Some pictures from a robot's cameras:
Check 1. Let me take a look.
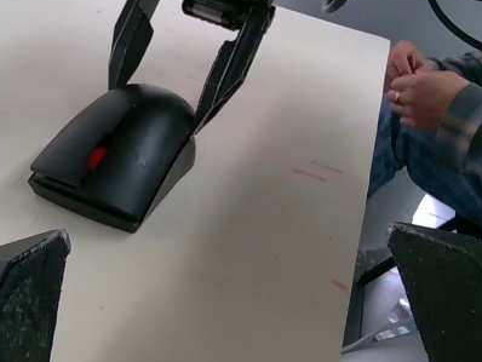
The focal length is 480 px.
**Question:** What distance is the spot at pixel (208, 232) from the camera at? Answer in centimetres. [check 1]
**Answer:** Close to 23.0 cm.

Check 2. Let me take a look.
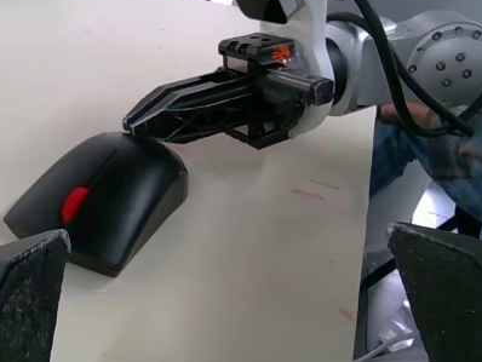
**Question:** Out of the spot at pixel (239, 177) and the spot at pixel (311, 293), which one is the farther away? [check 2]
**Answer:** The more distant is the spot at pixel (239, 177).

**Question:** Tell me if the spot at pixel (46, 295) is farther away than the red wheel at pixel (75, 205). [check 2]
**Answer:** no

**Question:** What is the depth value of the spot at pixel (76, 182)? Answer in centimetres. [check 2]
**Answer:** It's about 21.0 cm away.

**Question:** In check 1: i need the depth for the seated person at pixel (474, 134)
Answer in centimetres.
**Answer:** I'd estimate 67.1 cm.

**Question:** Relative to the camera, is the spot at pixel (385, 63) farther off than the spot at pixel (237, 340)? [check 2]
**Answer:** yes

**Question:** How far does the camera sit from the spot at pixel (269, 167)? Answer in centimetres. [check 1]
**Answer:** That's 30.2 cm.

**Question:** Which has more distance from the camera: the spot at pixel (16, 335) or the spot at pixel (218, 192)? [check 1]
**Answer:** My answer is the spot at pixel (218, 192).

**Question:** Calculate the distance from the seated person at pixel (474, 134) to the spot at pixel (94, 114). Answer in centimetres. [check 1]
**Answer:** About 58.1 cm apart.

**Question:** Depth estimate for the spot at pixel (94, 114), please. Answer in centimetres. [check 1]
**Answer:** Estimated at 23.7 cm.

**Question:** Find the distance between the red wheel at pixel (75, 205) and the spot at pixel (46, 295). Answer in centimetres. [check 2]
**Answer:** About 12.2 cm apart.

